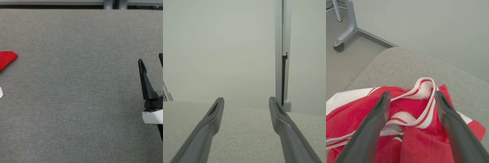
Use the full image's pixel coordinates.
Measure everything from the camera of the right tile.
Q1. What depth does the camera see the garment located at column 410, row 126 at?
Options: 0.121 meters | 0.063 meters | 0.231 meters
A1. 0.121 meters

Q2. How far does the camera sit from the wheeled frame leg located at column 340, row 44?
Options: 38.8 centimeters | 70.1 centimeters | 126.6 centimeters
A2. 70.1 centimeters

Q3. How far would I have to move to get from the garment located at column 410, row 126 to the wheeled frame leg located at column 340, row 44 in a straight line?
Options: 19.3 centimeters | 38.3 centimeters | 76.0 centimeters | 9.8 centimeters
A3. 76.0 centimeters

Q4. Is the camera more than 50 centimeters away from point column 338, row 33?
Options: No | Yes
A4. Yes

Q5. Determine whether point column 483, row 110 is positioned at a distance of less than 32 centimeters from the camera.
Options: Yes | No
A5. Yes

